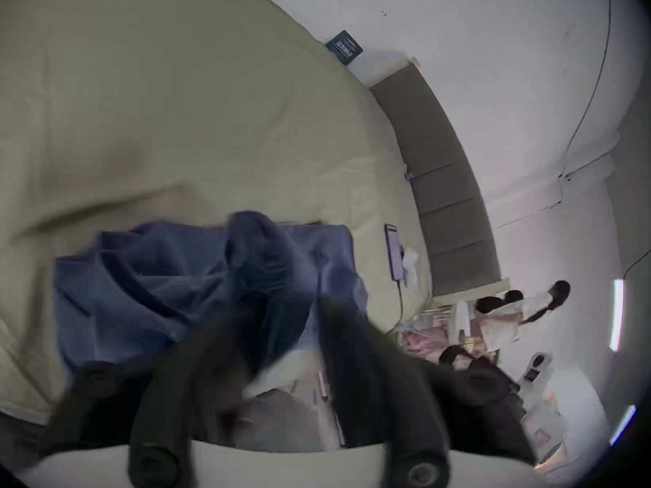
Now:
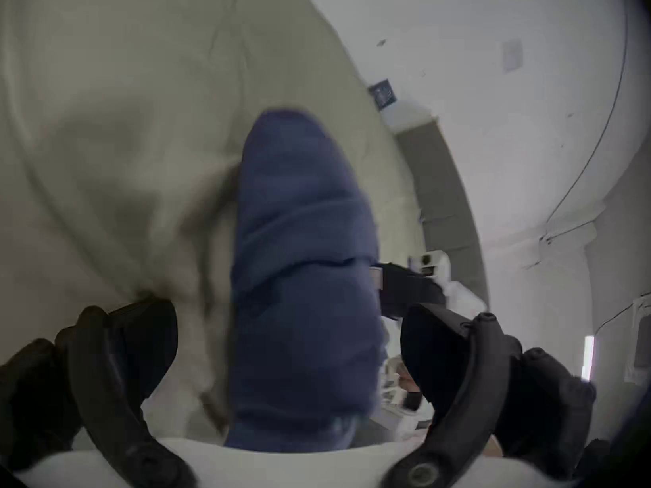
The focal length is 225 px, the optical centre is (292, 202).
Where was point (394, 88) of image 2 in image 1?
[355, 39]
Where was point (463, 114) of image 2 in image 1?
[444, 51]
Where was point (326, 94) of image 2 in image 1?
[182, 78]
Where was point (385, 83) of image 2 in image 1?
[344, 34]
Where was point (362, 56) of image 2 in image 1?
[308, 14]
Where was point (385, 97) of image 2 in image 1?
[349, 49]
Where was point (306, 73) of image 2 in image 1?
[145, 70]
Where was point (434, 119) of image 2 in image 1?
[411, 62]
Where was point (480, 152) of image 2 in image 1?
[475, 90]
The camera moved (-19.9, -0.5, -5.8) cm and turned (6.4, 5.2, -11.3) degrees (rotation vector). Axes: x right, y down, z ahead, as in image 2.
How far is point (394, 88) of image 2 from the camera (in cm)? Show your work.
In image 1: (355, 39)
Lens distortion: too large to triangulate
Depth: about 109.5 cm
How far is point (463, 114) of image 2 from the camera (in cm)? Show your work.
In image 1: (444, 51)
Lens distortion: too large to triangulate
Depth: about 115.2 cm
